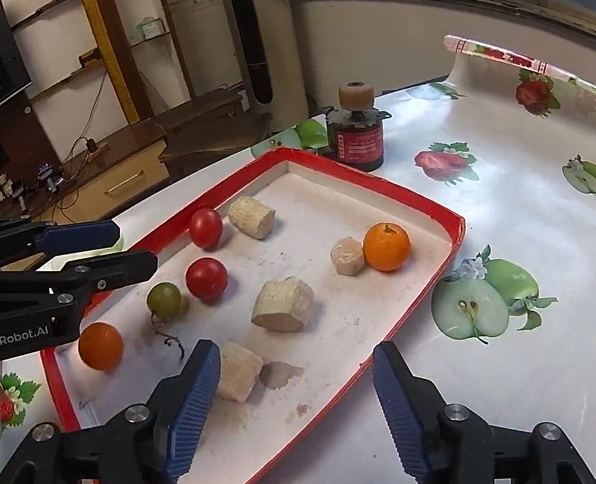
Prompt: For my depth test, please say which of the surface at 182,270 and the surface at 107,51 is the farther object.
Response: The surface at 107,51.

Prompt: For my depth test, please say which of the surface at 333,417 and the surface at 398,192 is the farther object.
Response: The surface at 398,192.

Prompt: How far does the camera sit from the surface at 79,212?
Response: 1.49 m.

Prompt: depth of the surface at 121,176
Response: 1.58 m.

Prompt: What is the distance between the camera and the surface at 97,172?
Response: 1.49 m.

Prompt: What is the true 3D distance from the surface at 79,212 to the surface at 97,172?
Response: 0.22 m.

